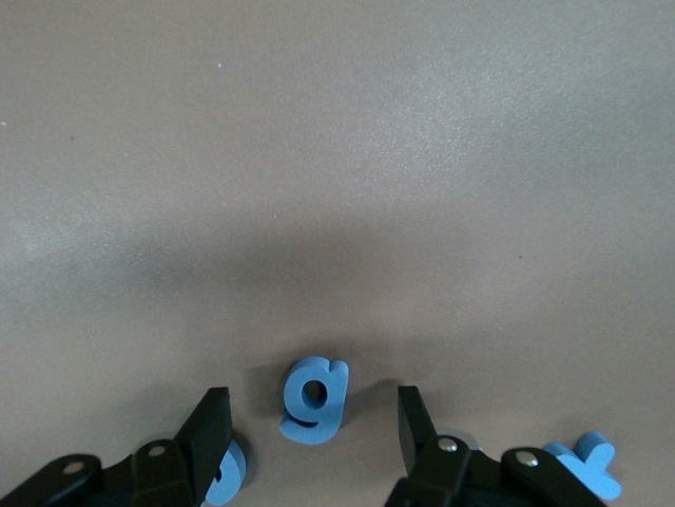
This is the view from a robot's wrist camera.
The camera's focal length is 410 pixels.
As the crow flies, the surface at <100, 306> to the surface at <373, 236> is 112 millimetres.
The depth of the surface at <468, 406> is 162 millimetres.
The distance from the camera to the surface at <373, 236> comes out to 153 millimetres.
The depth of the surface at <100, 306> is 161 millimetres.
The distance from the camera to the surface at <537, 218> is 150 millimetres.
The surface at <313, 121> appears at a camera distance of 148 millimetres.
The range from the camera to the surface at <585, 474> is 156 millimetres.
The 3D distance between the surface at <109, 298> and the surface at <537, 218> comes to 167 millimetres.
